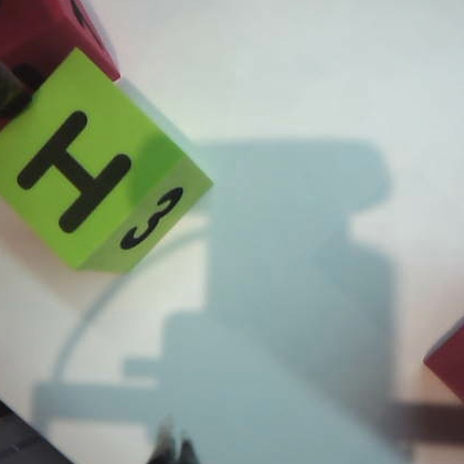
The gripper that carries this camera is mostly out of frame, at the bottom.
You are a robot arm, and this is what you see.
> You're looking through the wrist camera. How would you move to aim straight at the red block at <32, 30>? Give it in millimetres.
left by 55 mm / up by 59 mm
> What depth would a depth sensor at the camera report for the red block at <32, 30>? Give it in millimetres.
about 162 mm
